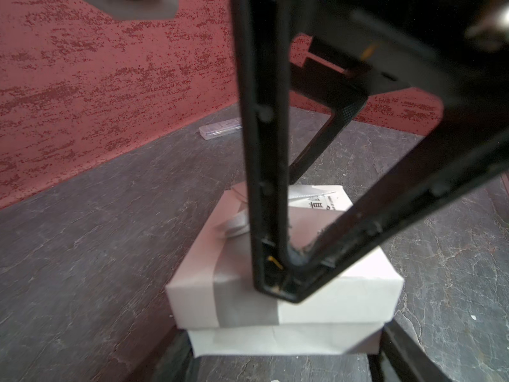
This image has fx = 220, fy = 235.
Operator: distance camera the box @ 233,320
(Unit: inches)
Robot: ~2.7 in
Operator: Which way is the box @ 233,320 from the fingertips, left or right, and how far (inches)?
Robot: 0.6 in to the left
